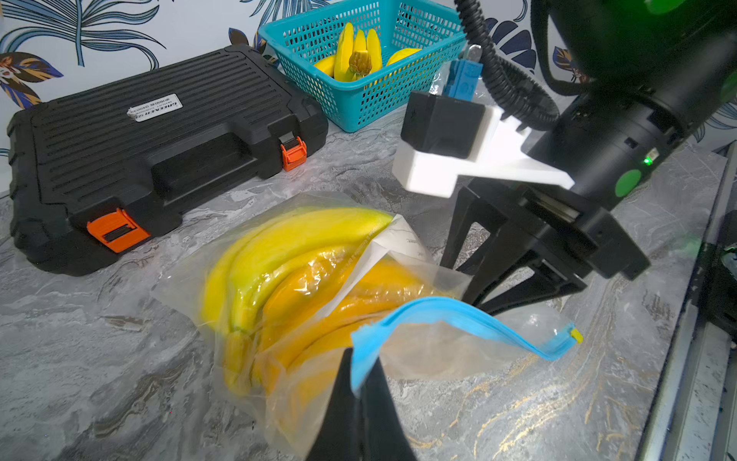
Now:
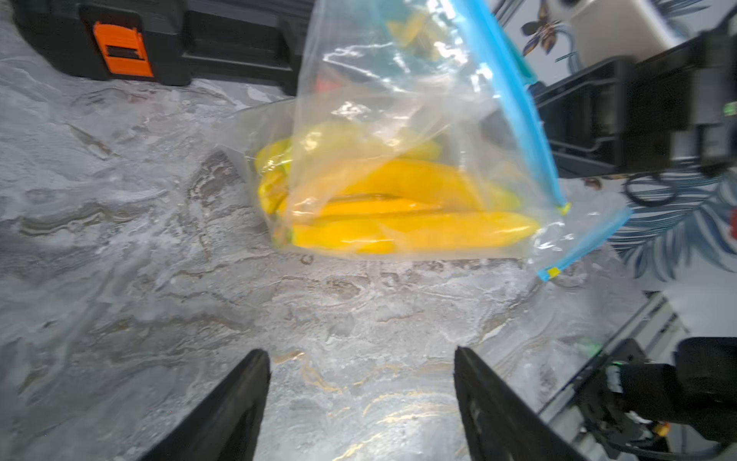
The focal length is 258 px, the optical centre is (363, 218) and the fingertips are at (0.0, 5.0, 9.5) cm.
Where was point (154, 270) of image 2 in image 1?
[217, 410]
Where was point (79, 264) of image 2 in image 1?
[153, 440]
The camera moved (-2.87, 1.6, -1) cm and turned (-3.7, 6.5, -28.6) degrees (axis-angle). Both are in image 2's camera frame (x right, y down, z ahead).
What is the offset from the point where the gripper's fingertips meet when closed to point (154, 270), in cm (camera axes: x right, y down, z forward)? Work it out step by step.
Match in image 1: (217, 410)
Lens distortion: small, but non-square pixels can throw off triangulation
Depth ≈ 23.4 cm
Right of the camera ≈ -19.0 cm
Down from the camera ≈ 4.5 cm
From the fingertips = (right, down, depth) - fingertips = (-19.0, 4.5, 23.4) - (0.0, 5.0, 9.5) = (-19.0, -0.5, 13.9) cm
Is that point where the fingertips would close? no
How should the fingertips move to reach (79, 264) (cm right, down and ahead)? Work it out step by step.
Match in image 1: (153, 440)
Lens distortion: small, but non-square pixels can throw off triangulation
Depth ≈ 21.6 cm
Right of the camera ≈ -23.8 cm
Down from the camera ≈ 3.7 cm
From the fingertips = (right, down, depth) - fingertips = (-23.8, 3.7, 21.6) - (0.0, 5.0, 9.5) = (-23.8, -1.3, 12.1) cm
Is that point where the fingertips would close? no
